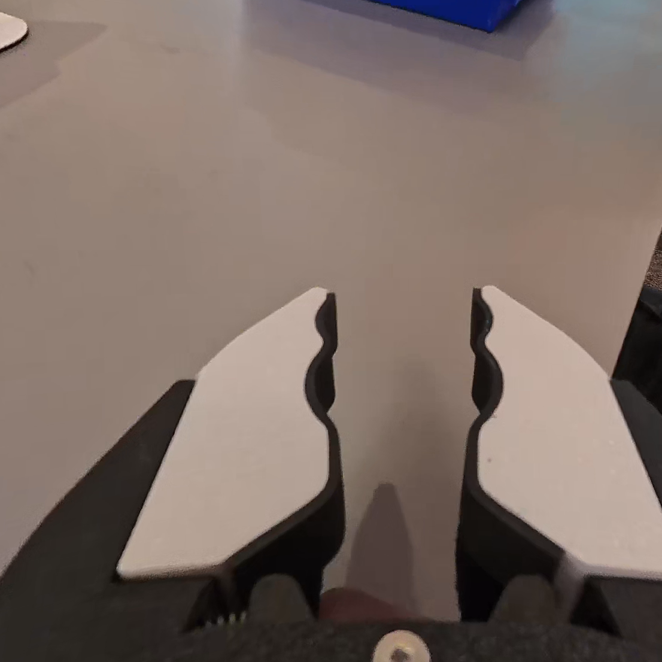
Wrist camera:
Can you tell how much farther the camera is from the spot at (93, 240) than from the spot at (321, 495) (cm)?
21 centimetres.

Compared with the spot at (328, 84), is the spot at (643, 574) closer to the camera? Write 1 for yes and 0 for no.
1

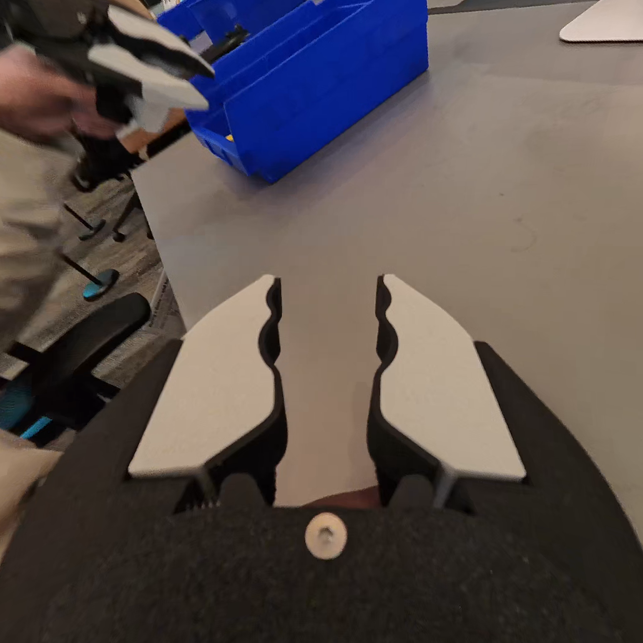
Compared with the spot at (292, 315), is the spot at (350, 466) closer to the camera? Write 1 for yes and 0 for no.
1

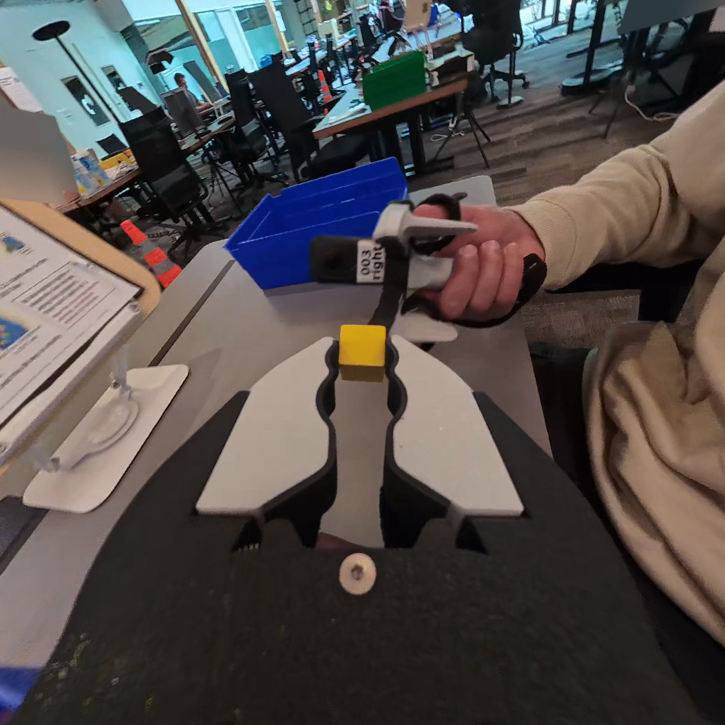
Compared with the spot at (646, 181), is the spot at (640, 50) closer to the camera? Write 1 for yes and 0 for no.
0

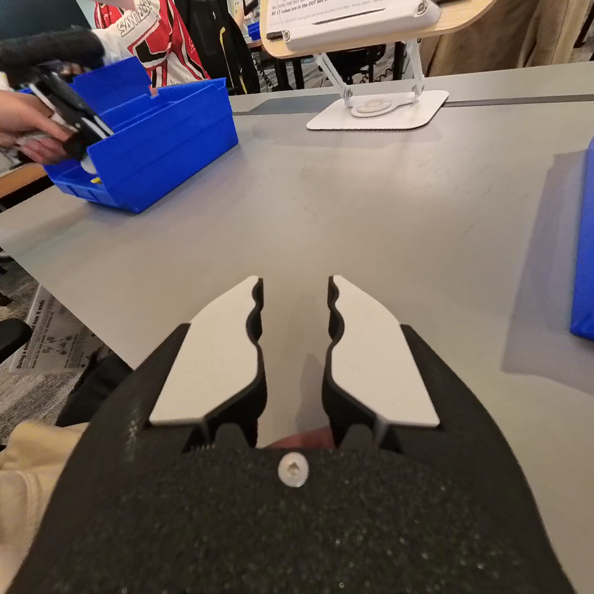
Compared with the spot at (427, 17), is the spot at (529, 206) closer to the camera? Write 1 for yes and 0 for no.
1

